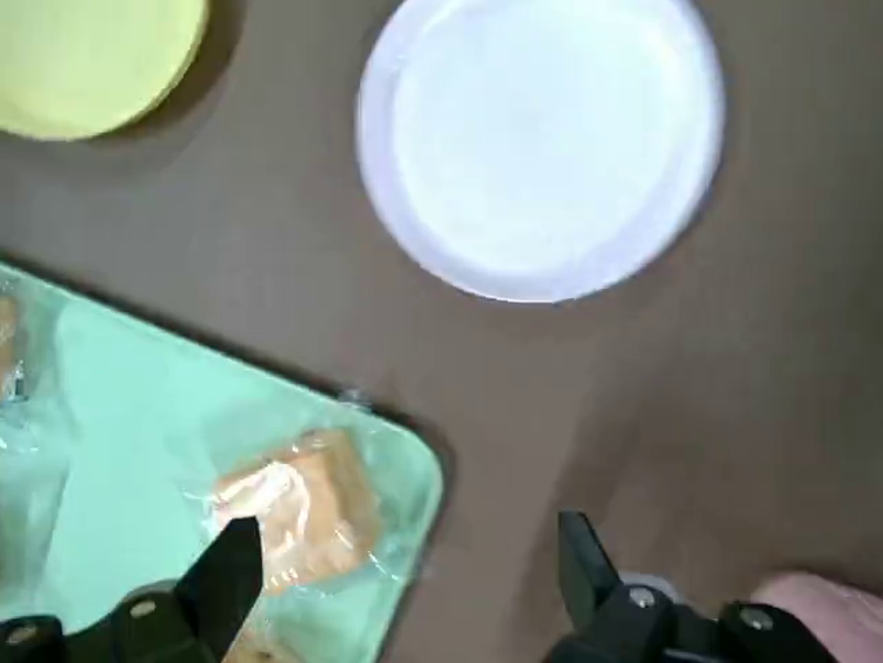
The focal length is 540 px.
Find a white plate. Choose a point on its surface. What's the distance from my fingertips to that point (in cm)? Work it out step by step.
Where the fingertips would meet: at (414, 521), depth ≈ 15.6 cm
White plate: at (538, 138), depth ≈ 29.3 cm
Ahead = object depth − fingertip depth = 29.3 − 15.6 = 13.7 cm
Right of the fingertips ≈ 6.1 cm
Down from the fingertips ≈ -16.2 cm
Total distance = √(ahead² + right² + down²) = √(13.7² + 6.1² + (-16.2)²) = 22.1 cm
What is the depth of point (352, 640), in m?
0.341
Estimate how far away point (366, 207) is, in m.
0.308
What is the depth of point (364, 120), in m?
0.291
